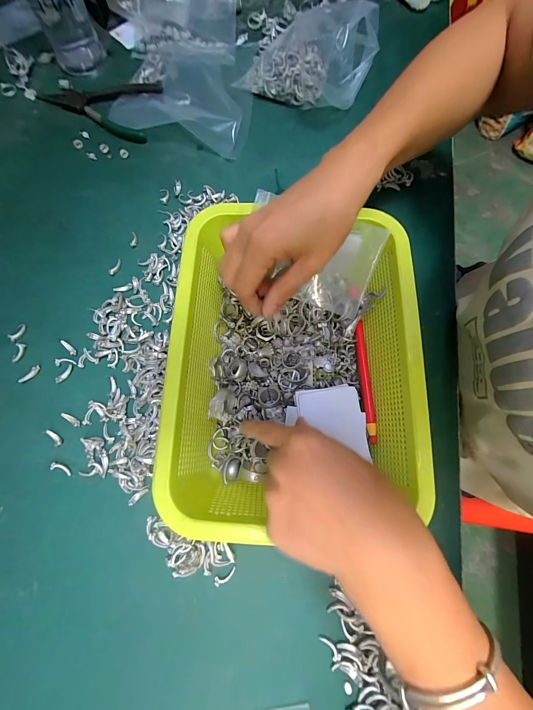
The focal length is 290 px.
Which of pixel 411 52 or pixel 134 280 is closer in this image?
pixel 134 280

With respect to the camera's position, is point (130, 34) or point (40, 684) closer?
point (40, 684)

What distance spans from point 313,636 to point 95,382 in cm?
30.2

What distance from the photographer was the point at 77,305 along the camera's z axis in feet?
1.045

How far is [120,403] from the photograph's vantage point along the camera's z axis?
289mm

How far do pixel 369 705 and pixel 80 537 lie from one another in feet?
0.904

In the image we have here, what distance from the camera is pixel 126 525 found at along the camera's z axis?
27.1cm

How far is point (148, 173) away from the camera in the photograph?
0.366m

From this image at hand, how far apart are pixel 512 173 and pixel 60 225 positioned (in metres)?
1.896

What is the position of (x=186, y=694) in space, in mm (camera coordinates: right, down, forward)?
(-64, 275, 236)

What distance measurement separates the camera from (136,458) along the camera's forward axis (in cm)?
27.4

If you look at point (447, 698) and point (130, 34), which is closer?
point (447, 698)

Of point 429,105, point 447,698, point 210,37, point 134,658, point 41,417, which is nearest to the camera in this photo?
point 447,698

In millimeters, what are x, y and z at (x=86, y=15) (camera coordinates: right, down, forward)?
(-236, -444, 381)

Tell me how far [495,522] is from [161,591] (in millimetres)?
525

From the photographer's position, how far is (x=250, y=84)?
0.403m

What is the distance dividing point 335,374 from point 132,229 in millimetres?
287

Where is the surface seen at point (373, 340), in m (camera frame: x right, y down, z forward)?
(0.100, -0.013, 0.273)

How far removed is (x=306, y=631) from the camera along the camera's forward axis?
0.245 m

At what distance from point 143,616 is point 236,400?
20.2 centimetres

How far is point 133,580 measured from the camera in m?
0.259

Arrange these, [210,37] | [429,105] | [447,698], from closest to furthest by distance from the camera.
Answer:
[447,698], [429,105], [210,37]

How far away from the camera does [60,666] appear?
0.238 meters
